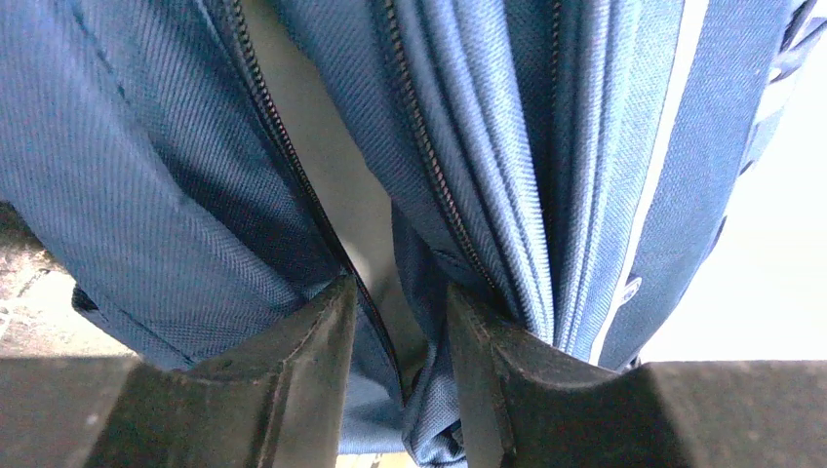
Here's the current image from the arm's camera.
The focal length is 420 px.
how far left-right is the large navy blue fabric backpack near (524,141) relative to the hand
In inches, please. right: 1.1
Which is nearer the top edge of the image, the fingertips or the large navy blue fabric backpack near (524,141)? the large navy blue fabric backpack near (524,141)
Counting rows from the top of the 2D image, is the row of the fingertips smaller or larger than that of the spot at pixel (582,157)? larger
